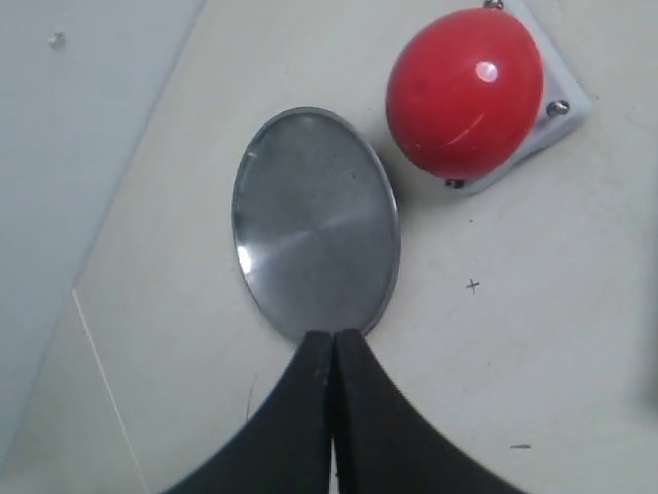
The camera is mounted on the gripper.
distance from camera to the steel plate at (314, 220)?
437mm
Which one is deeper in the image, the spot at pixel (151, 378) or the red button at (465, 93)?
the spot at pixel (151, 378)
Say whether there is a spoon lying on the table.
No, there isn't.
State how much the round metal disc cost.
Can't tell from the photo.
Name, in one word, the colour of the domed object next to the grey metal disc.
Red
